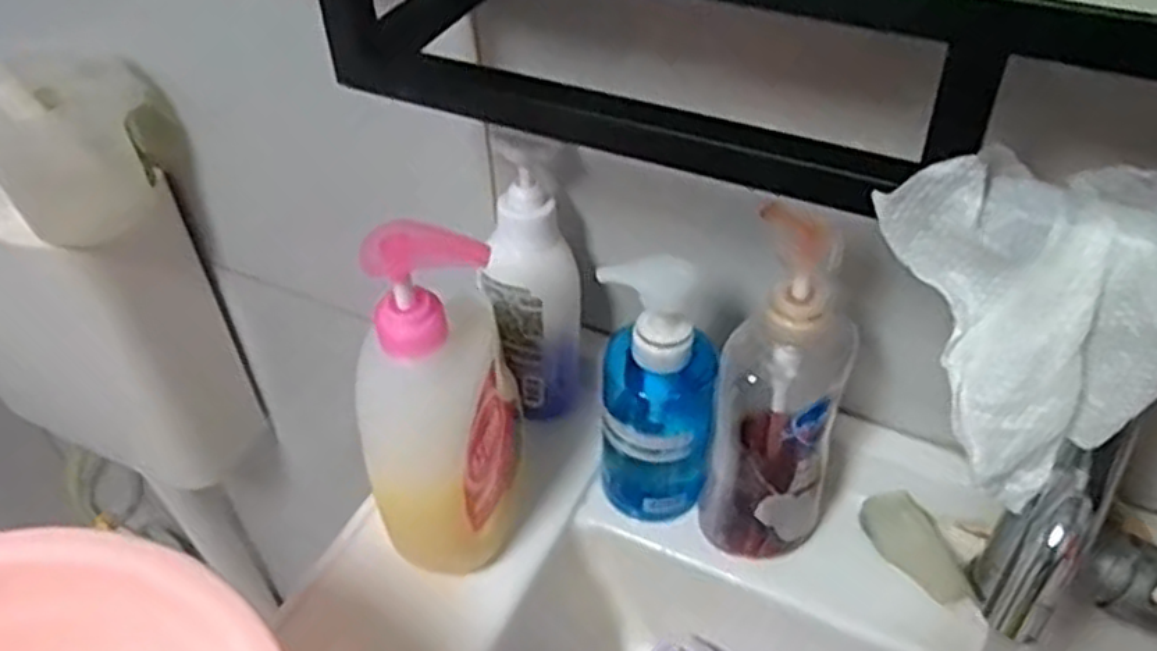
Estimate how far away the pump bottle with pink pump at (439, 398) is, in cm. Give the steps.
Edge pixels: (439, 227), (437, 573)
Real span ≈ 18.9 cm
Span in the image = sqrt((439 - 437)^2 + (573 - 227)^2) = 346 px
Focal length ≈ 930 px
Distance = focal length * real span / span in the image = 930 * 18.9 / 346 = 50.8 cm
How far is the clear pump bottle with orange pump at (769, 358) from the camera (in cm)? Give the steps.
Edge pixels: (816, 218), (740, 556)
Real span ≈ 19.7 cm
Span in the image = sqrt((816 - 740)^2 + (556 - 218)^2) = 346 px
Distance = focal length * real span / span in the image = 930 * 19.7 / 346 = 53.0 cm
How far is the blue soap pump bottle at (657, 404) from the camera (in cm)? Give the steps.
Edge pixels: (656, 256), (661, 522)
Real span ≈ 16.3 cm
Span in the image = sqrt((661 - 656)^2 + (522 - 256)^2) = 266 px
Distance = focal length * real span / span in the image = 930 * 16.3 / 266 = 57.0 cm
